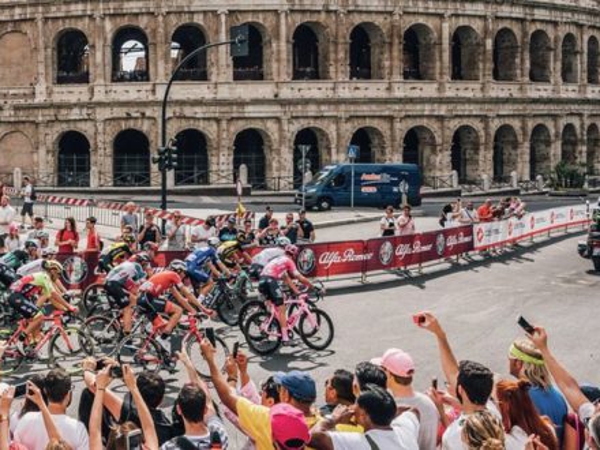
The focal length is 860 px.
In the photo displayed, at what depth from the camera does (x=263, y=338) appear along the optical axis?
14.1m

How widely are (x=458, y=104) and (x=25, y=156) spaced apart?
81.4 feet

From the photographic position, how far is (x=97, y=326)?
1381 centimetres

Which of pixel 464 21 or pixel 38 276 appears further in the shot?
pixel 464 21

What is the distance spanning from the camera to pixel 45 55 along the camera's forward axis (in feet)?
154

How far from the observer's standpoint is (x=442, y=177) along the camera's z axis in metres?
49.9

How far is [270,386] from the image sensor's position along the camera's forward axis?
6.61 m

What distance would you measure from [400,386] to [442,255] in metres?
17.6

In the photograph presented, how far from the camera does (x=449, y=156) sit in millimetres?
50272

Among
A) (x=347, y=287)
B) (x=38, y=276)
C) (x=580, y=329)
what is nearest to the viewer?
(x=38, y=276)

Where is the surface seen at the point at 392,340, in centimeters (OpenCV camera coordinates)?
(162, 203, 1528)

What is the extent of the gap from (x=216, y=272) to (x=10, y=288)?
3.85 meters

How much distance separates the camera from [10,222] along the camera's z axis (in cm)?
2164

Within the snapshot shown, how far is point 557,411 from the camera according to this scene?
6530 millimetres

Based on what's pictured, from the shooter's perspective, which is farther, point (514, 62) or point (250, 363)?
point (514, 62)

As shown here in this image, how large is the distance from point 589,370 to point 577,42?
4579cm

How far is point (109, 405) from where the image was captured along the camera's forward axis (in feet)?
21.9

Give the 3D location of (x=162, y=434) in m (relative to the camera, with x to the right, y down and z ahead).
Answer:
(-1.05, 1.60, 6.55)

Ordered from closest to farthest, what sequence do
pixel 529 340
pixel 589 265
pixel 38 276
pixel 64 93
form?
pixel 529 340
pixel 38 276
pixel 589 265
pixel 64 93

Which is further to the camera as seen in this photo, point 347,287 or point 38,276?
point 347,287

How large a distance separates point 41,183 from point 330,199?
17241mm

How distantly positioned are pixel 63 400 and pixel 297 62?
4552 cm

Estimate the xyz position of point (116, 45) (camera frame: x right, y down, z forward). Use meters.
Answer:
(-10.81, -10.57, 50.47)
